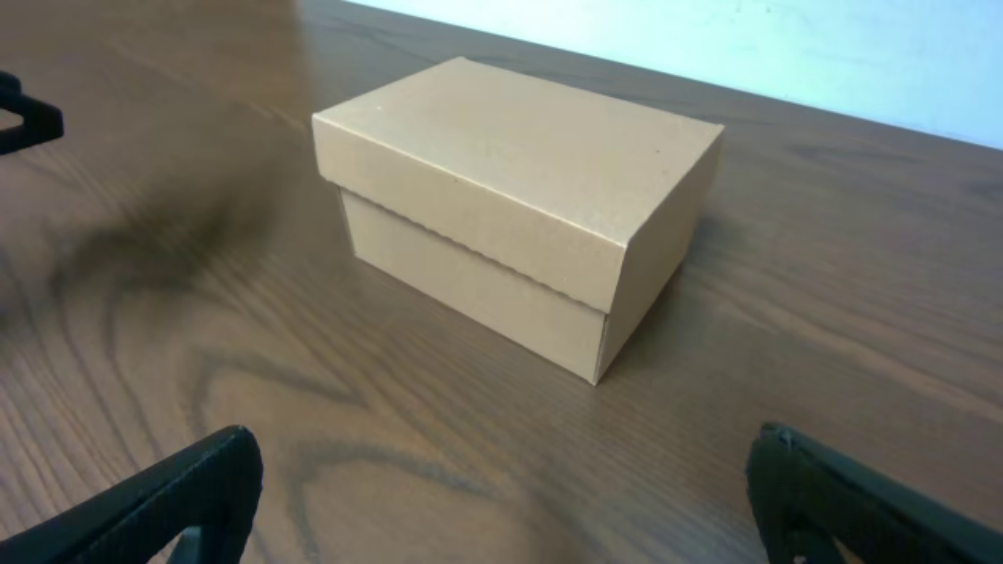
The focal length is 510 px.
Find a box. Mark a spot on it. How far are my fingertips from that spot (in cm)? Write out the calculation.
Where the fingertips would meet: pixel (495, 466), depth: about 9.5 cm
Box: pixel (524, 182), depth: about 23.9 cm
Ahead = object depth - fingertip depth = 23.9 - 9.5 = 14.4 cm
Right of the fingertips: about 1.3 cm
Down from the fingertips: about -8.0 cm
Distance = sqrt(ahead^2 + right^2 + down^2) = sqrt(14.4^2 + 1.3^2 + (-8.0)^2) = 16.5 cm
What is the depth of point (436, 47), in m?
0.685
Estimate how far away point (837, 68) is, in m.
0.504
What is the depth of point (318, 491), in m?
0.238
